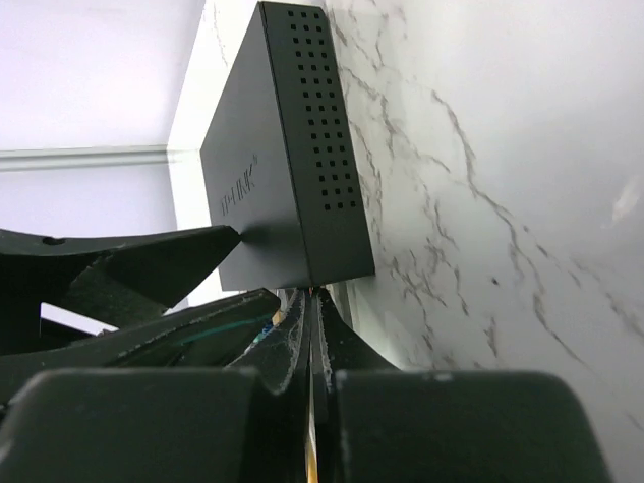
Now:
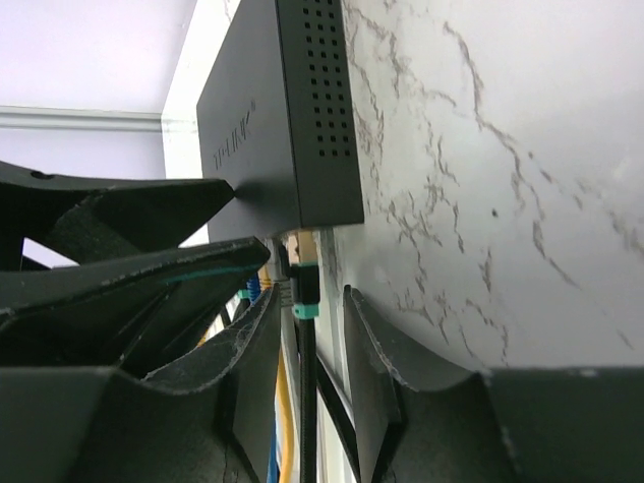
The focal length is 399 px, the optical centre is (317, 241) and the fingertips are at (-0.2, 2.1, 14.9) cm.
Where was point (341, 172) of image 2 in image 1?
[348, 225]
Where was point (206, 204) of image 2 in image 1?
[214, 252]
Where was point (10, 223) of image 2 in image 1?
[27, 291]
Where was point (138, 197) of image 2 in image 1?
[147, 252]
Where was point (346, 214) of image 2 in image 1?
[355, 268]
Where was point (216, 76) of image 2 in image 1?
[217, 125]
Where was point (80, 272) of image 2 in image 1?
[97, 345]
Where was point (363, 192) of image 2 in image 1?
[372, 246]
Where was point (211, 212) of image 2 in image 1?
[219, 257]
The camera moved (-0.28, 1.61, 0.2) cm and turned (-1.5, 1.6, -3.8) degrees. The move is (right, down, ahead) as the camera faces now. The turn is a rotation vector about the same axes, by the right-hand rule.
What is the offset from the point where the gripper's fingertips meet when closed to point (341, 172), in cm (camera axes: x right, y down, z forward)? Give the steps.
Match in image 1: (348, 225)
Lens distortion: small
Corrected for the turn = (348, 225) rotated by (1.5, -1.6, 3.8) degrees = (338, 216)
Disparity in y = 216 − 172 = 44 px
Pixels from centre = 216 − 241 = -25 px
Depth = (focal length × move down − pixels from centre × move ahead) / disparity = (399 × 1.61 − (-25) × 0.2) / 44 = (642.39 − (-5)) / 44 = 647.39 / 44 = 14.7 cm
Right of the camera = (x − centre x) × depth / focal length = (341 − 317) × 14.7 / 399 = 0.9 cm
Down from the camera = (y − centre y) × depth / focal length = (172 − 241) × 14.7 / 399 = -2.5 cm
Offset = (right, down, depth) − fingertips = (0.9, -2.5, 14.7) − (-0.2, 2.1, 14.9) = (1.1, -4.6, -0.2) cm
Between the fingers? no
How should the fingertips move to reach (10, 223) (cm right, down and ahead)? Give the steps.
Match in image 1: (27, 291)
Lens distortion: small
Corrected for the turn = (27, 291) rotated by (1.5, -1.6, 3.8) degrees = (8, 261)
Disparity in y = 261 − 223 = 38 px
Pixels from centre = 261 − 241 = 20 px
Depth = (focal length × move down − pixels from centre × move ahead) / disparity = (399 × 1.61 − 20 × 0.2) / 38 = (642.39 − 4) / 38 = 638.39 / 38 = 16.8 cm
Right of the camera ≈ -13.1 cm
Down from the camera ≈ -0.8 cm
Offset = (right, down, depth) − fingertips = (-13.1, -0.8, 16.8) − (-0.2, 2.1, 14.9) = (-12.9, -2.9, 1.9) cm
Between the fingers? no
